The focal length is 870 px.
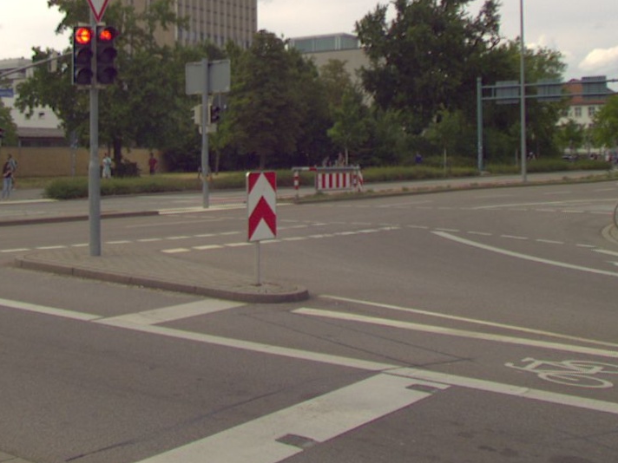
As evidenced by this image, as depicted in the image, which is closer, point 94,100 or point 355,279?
point 355,279

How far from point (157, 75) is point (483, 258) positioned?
41476mm

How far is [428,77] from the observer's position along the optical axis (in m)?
81.0

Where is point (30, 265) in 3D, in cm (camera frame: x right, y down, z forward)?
(-367, 47, 1118)

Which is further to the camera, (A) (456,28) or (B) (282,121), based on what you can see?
(A) (456,28)

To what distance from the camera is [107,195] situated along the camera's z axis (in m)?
39.4

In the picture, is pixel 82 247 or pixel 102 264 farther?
pixel 82 247

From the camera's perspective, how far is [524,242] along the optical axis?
54.2 ft

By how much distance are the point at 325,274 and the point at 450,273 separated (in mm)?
1748

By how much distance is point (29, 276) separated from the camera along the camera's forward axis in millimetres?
10862

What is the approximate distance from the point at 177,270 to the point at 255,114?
5619 cm

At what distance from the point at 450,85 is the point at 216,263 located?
7125cm

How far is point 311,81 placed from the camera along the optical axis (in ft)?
255

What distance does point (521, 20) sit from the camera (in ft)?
148

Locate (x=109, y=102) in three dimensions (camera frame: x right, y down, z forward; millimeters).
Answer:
(-11480, -7193, 48719)

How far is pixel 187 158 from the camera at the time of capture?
236ft

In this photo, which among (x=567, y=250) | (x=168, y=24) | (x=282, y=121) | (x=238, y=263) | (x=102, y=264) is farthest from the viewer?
(x=282, y=121)

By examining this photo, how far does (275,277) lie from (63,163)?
54.1 m

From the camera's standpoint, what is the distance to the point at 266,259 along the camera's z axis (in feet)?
43.9

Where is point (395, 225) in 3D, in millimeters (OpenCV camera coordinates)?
(1799, -148, 19150)

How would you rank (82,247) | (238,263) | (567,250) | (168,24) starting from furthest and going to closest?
(168,24)
(567,250)
(82,247)
(238,263)

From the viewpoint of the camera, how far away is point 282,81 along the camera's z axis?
69.3 m

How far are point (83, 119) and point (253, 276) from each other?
44723 millimetres
